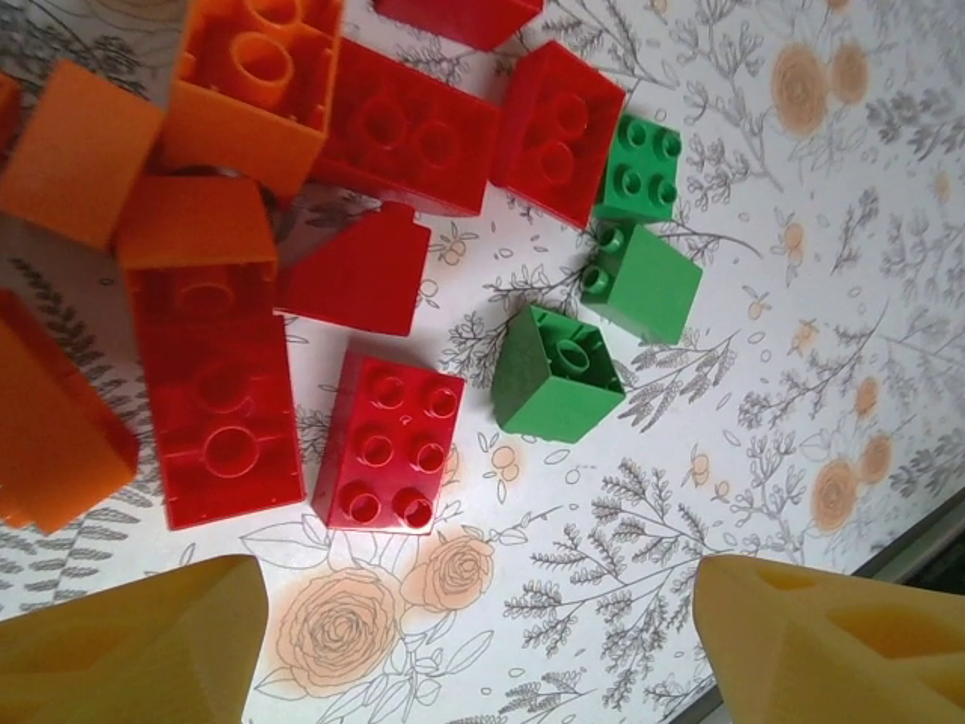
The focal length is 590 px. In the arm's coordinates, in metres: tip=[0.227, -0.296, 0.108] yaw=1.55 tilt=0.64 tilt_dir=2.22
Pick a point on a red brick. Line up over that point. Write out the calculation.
Red brick: pixel (388, 442)
Going straight down, the gripper lands at: (356, 473)
Offset right in the image ≈ 0.009 m
Offset up in the image ≈ 0.008 m
Image right, in the arm's axes = (cos(yaw), sin(yaw)) = (cos(1.55), sin(1.55)) = (0.021, 1.000)
Image up, in the arm's axes = (-sin(yaw), cos(yaw)) = (-1.000, 0.021)
Move = offset right × image right + offset up × image up = 0.009 × (0.021, 1.000) + 0.008 × (-1.000, 0.021) = (-0.008, 0.009) m
New position = tip + move = (0.227, -0.296) + (-0.008, 0.009) = (0.219, -0.287) m
Length of the move = √((-0.008)² + 0.009²) = 0.012 m
Lined up already (within 0.02 m)? 0.012 < 0.02, so yes
